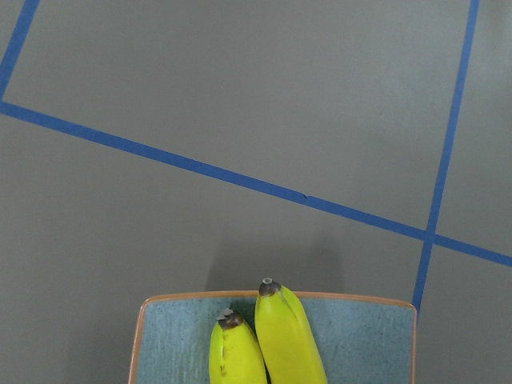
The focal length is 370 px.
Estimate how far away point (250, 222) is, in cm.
33.2
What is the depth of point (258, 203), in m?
0.34
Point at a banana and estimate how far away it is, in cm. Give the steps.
Position in the image: (283, 330)
Endpoints: (259, 342), (310, 326)
Apparent size = √((310 − 259)² + (342 − 326)²) = 53 px
Actual size ≈ 3.7 cm
Distance from the camera = focal length × actual size / apparent size = 370 × 3.7 / 53 = 25.8 cm
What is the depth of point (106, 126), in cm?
31.2
